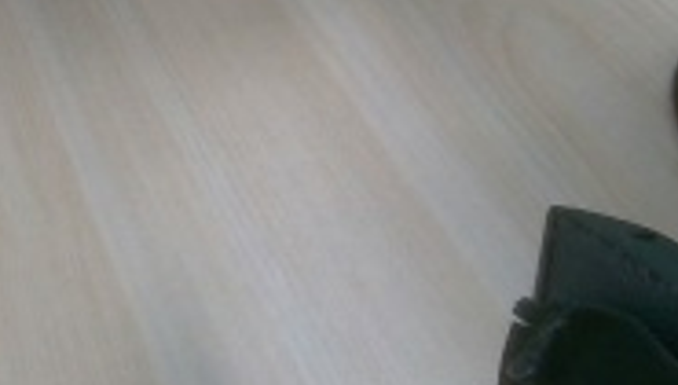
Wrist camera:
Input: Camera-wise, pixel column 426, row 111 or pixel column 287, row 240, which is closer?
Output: pixel column 287, row 240
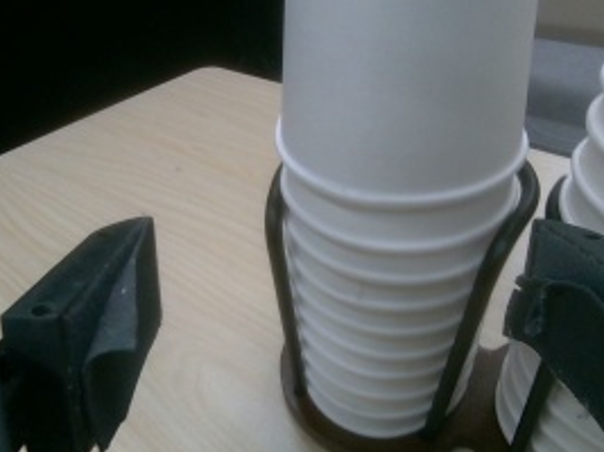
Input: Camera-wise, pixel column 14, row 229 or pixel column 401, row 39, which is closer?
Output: pixel column 401, row 39
